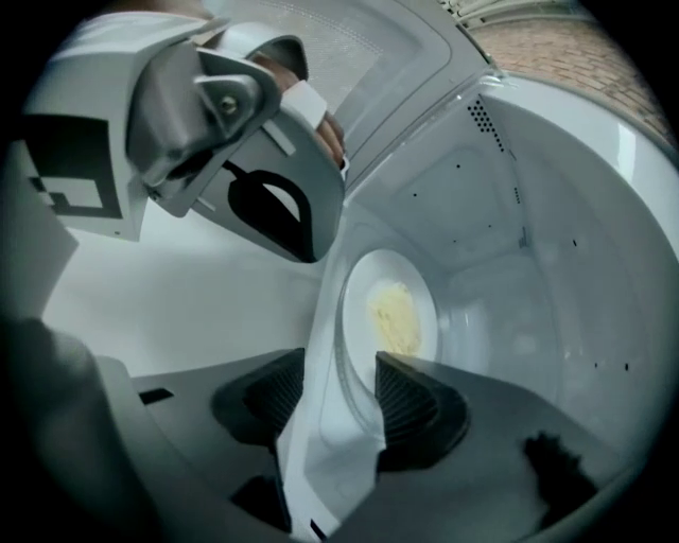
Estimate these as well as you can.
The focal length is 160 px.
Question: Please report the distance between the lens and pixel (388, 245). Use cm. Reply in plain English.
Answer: In camera coordinates, pixel (388, 245) has a depth of 19.4 cm.

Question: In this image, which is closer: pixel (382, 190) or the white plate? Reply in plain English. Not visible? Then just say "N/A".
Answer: Weighing pixel (382, 190) against the white plate for camera distance, the nearer is the white plate.

